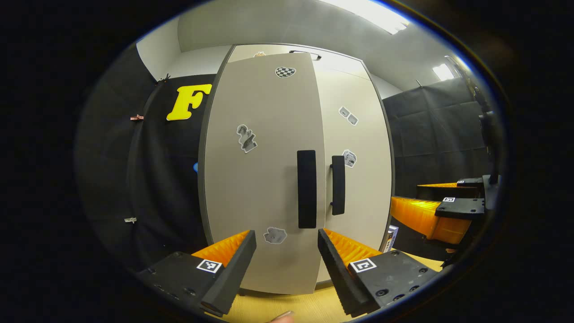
| estimated depth of pixel (193, 240) | 652 millimeters. |
| range to pixel (207, 230) | 265 millimeters. |
| pixel (191, 207) depth from viewpoint | 686 millimeters. |
| nearest to cam (pixel (219, 108)|pixel (186, 207)) | Pixel (219, 108). |
| pixel (206, 220) camera distance | 268 millimeters. |
| pixel (193, 240)–pixel (207, 230) distance | 687 millimeters. |
| pixel (364, 77) depth | 373 millimeters. |
| pixel (364, 77) to pixel (186, 207) dist | 1137 millimeters. |
